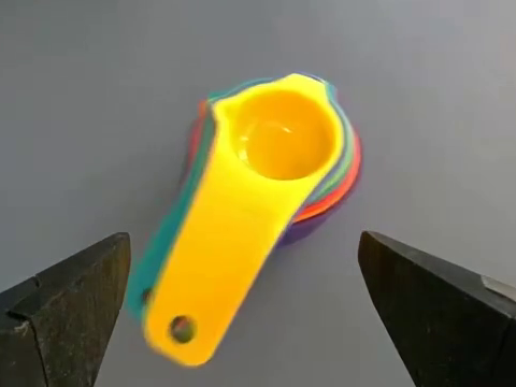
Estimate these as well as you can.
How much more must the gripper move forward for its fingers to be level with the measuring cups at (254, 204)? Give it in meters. 0.032
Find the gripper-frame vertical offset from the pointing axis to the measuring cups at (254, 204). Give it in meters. up 0.003
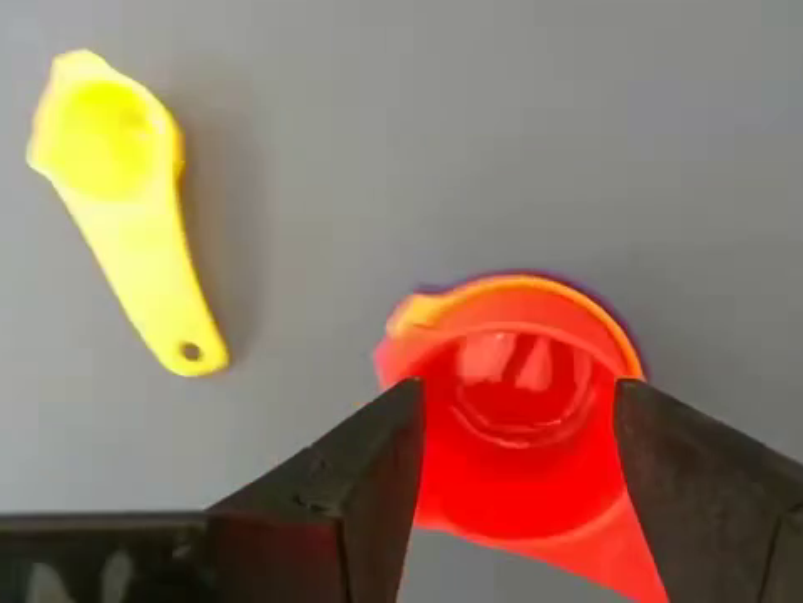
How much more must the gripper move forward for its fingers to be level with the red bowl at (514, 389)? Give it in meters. 0.074
